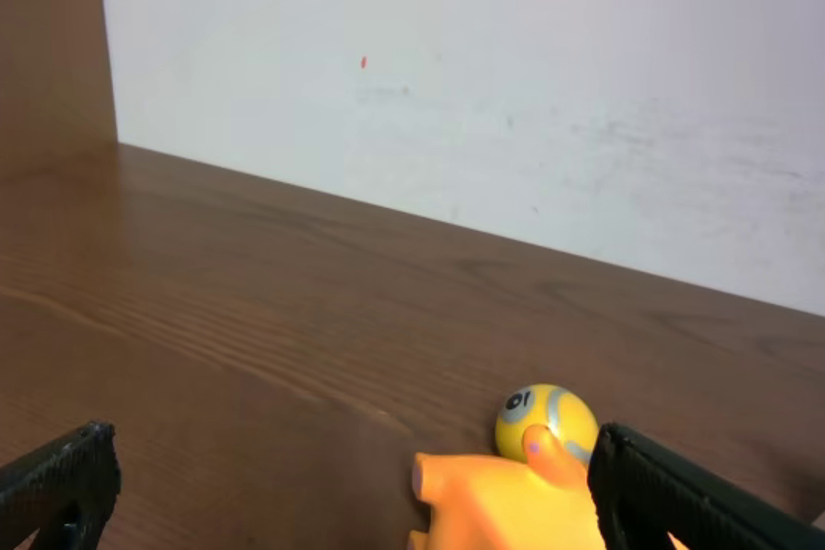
If the gripper must move toward the yellow ball at (543, 404), should it shift right or left in the camera image? right
In photo terms, if a rope tied to the yellow ball at (543, 404) is pulled leftwards, does the yellow ball at (543, 404) move away from the centre or toward the centre? toward the centre
